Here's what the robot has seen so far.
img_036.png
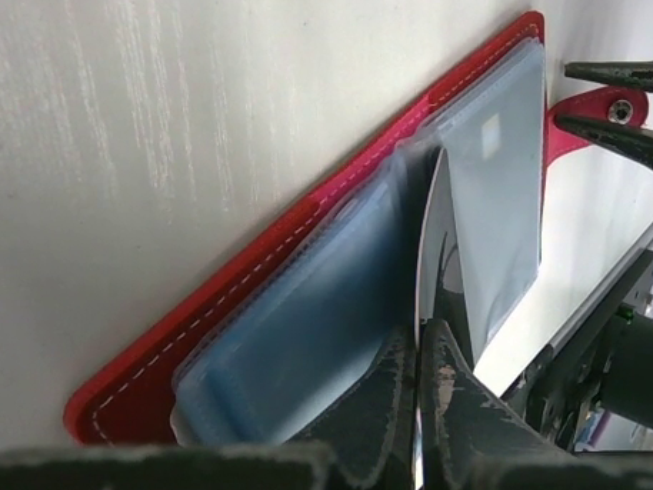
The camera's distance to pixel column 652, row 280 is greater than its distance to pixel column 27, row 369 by 0.326 m.
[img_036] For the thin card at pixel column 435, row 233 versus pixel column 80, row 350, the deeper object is the thin card at pixel column 435, row 233.
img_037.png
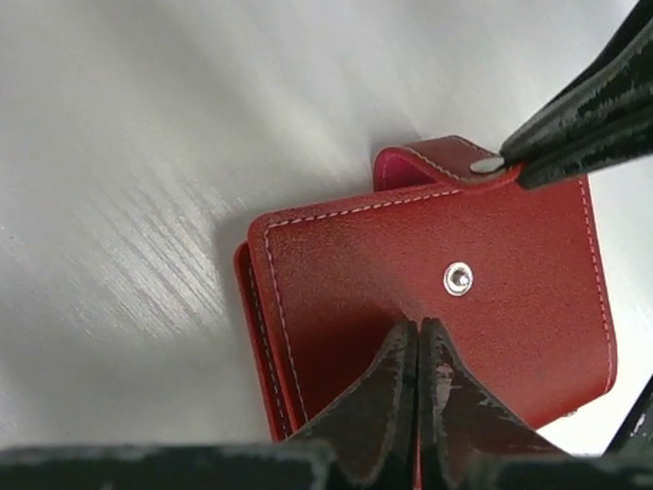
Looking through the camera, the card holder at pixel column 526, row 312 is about 0.163 m away.
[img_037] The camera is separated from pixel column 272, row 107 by 0.153 m.
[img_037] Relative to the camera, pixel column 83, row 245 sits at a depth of 0.135 m.
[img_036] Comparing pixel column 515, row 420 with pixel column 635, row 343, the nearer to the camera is pixel column 515, row 420.
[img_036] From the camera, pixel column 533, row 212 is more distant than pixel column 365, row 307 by 0.058 m.
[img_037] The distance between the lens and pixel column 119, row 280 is 0.138 m.
